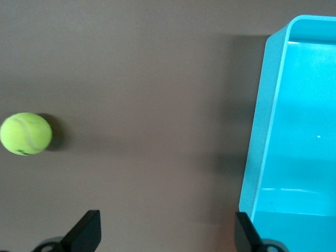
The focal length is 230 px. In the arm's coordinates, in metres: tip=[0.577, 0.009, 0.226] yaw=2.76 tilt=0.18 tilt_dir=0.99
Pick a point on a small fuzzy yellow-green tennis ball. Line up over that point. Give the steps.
Small fuzzy yellow-green tennis ball: pixel (25, 133)
Spot straight below the gripper: (181, 130)
Gap right in the image ≈ -0.223 m
Gap up in the image ≈ 0.012 m
Image right, in the arm's axes = (cos(yaw), sin(yaw)) = (cos(2.76), sin(2.76)) = (-0.928, 0.372)
Image up, in the arm's axes = (-sin(yaw), cos(yaw)) = (-0.372, -0.928)
Move = gap right · image right + gap up · image up = -0.223 · (-0.928, 0.372) + 0.012 · (-0.372, -0.928) = (0.202, -0.094) m
New position = tip + move = (0.577, 0.009) + (0.202, -0.094) = (0.779, -0.085) m
Distance to move = √(0.202² + (-0.094)²) = 0.223 m
Already lined up (within 0.02 m)? 0.223 ≥ 0.02, so no
